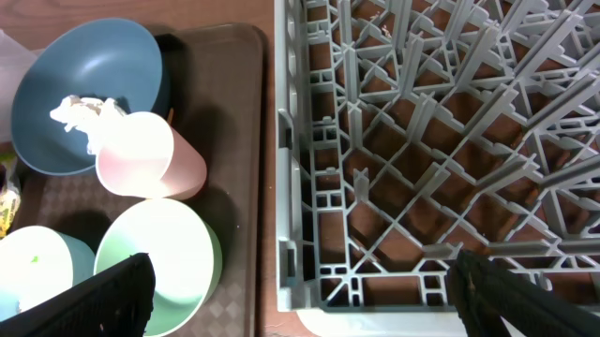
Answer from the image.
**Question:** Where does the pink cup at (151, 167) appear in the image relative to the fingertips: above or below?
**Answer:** above

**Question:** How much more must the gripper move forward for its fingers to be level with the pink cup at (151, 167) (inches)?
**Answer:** 7.8 in

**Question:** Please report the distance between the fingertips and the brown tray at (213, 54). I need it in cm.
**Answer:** 35.4 cm

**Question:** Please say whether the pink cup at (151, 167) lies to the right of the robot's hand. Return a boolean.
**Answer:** false

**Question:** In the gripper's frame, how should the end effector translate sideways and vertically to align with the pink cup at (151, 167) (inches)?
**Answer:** 5.7 in to the left / 2.1 in down

